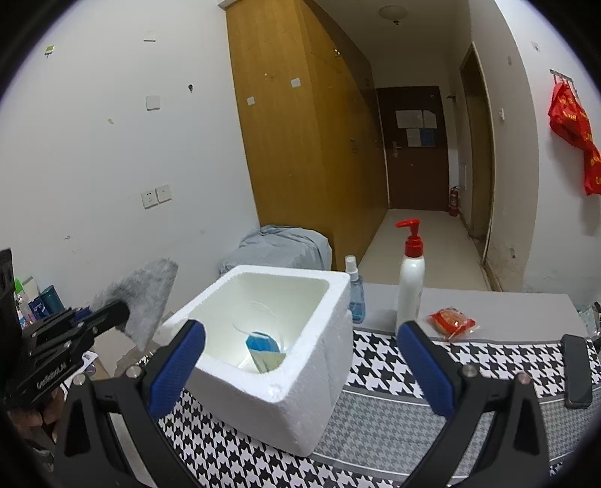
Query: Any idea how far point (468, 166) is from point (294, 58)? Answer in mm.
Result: Close to 2365 millimeters.
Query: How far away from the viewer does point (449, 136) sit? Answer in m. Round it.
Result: Looks like 2.64 meters.
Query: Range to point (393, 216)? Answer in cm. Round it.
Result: 330 centimeters from the camera.
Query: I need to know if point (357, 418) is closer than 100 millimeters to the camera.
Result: No.
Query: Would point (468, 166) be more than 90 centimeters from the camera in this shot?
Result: Yes.
